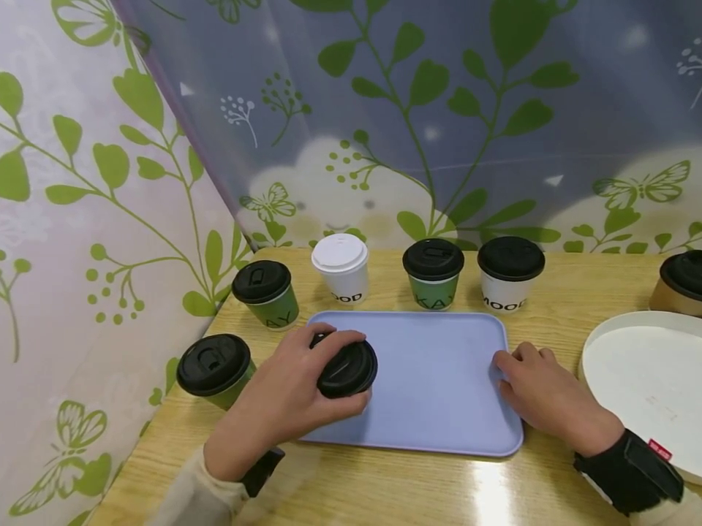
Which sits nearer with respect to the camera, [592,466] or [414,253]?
[592,466]

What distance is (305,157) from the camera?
61.7cm

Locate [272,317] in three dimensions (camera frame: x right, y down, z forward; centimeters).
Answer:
(-12.2, 9.4, 57.9)

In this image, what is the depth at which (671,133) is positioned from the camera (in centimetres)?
46.6

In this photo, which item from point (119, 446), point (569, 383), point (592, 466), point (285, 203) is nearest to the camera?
point (592, 466)

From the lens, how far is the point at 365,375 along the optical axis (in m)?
0.39

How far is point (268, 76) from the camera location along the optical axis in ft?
1.76

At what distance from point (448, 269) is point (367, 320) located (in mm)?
172

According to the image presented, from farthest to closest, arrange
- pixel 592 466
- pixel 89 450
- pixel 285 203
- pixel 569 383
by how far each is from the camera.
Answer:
1. pixel 285 203
2. pixel 89 450
3. pixel 569 383
4. pixel 592 466

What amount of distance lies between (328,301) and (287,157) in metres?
0.28

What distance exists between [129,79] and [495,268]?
0.56 m

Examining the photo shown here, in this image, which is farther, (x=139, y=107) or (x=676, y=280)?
(x=139, y=107)

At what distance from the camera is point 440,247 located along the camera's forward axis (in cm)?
51.4

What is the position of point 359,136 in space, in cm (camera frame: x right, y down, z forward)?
(1.3, -21.2, 55.7)

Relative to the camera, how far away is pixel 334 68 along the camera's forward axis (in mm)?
486

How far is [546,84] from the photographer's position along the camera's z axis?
1.469ft

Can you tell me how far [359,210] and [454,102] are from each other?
26.2cm

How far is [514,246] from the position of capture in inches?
19.70

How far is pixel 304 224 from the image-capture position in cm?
72.5

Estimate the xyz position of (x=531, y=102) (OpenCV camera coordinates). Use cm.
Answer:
(23.3, -23.0, 46.6)

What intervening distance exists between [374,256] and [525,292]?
0.28 meters

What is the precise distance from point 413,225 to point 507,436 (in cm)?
38.5

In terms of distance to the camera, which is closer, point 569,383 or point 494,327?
point 569,383
